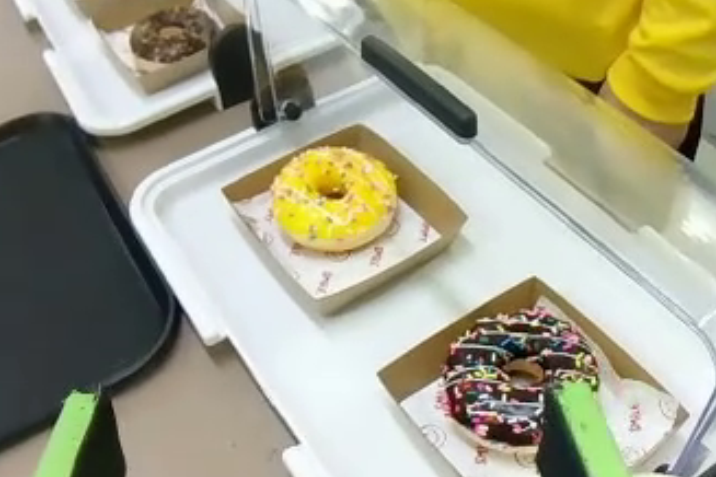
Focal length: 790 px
Compared with the yellow donut @ (331, 193), which side edge of the frame is the sprinkled donut @ (502, 366) closer to, right or left?
Answer:
right
If this photo were cut into a left photo and a right photo, which one, right or left, would the sprinkled donut @ (502, 366) mostly fit into?
Answer:
right
